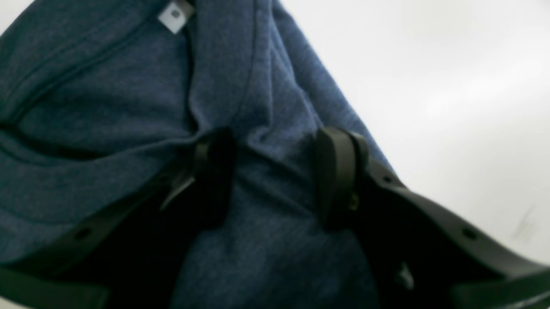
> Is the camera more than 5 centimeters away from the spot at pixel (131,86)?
Yes.
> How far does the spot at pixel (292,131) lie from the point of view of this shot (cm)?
10.6 centimeters.
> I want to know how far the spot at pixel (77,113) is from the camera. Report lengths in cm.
10.4 centimeters.
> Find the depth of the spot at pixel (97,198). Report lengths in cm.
9.7 centimeters.
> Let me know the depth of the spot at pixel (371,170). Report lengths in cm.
8.6 centimeters.
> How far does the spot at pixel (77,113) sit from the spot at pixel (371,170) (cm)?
12.9 centimeters.
